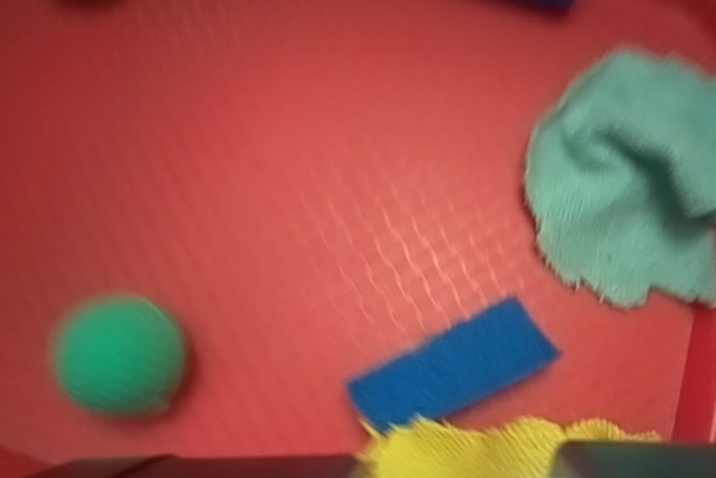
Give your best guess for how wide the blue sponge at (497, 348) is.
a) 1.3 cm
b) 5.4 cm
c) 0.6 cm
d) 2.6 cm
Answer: d) 2.6 cm
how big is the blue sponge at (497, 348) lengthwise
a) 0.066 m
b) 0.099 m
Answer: a) 0.066 m
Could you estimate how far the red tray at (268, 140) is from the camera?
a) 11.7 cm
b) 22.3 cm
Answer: b) 22.3 cm
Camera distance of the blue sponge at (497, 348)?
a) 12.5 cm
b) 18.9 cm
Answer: b) 18.9 cm
